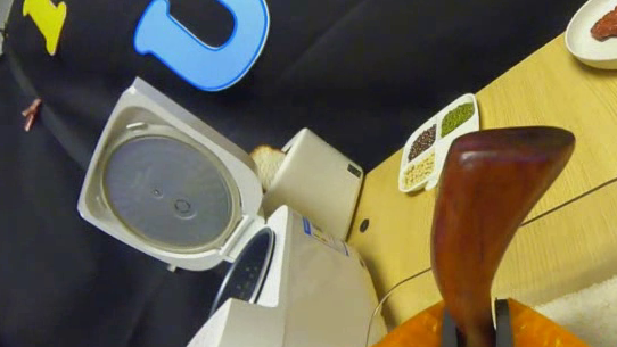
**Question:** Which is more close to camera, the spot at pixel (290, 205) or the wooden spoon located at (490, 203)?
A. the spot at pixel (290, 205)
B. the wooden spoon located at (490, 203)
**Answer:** B.

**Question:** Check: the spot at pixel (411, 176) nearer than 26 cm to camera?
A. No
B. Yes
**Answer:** A.

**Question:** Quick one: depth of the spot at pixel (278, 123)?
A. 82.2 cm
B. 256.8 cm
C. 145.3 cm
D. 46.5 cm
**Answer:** A.

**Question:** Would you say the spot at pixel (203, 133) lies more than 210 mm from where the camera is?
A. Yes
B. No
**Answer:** A.

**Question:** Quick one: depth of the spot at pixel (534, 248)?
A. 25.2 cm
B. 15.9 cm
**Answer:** A.

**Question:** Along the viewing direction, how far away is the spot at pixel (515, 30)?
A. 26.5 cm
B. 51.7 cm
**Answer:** B.

